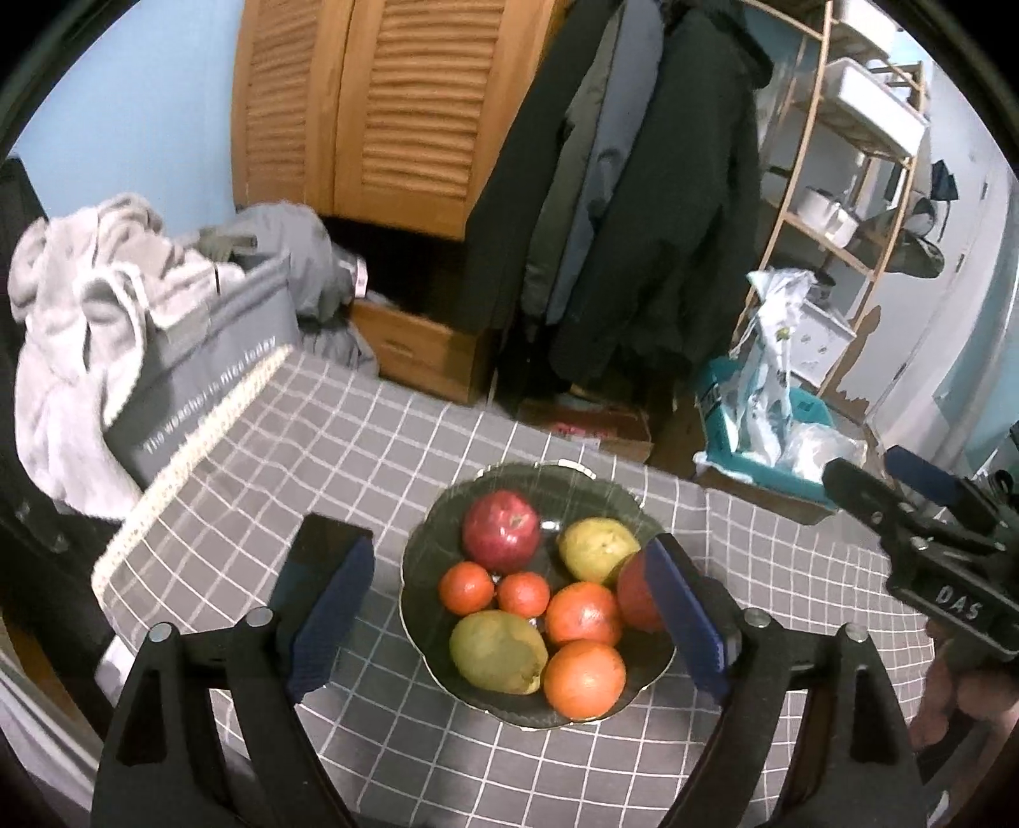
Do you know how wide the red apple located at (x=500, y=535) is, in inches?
Approximately 2.7 inches.
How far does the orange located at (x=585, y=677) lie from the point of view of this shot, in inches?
Its depth is about 8.7 inches.
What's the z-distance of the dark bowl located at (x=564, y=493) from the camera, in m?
The depth is 0.401 meters.
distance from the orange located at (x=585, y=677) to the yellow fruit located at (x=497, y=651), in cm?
About 6.5 centimeters.
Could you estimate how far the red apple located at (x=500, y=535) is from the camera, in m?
The depth is 0.315 meters.
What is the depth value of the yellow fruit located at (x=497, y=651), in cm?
Somewhere near 24.4 centimeters.
